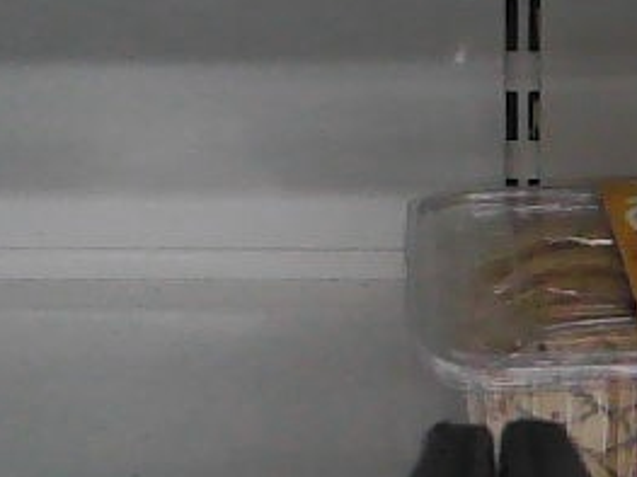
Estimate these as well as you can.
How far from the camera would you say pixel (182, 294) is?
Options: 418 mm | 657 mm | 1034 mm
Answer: 657 mm
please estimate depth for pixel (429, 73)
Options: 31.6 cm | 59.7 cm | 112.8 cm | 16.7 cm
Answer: 59.7 cm
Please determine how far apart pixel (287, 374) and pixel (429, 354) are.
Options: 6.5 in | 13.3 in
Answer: 6.5 in
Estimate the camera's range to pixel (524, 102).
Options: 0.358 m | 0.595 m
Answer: 0.595 m
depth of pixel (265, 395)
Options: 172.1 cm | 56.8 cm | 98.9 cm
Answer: 56.8 cm
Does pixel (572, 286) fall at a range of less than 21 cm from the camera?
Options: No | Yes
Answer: No
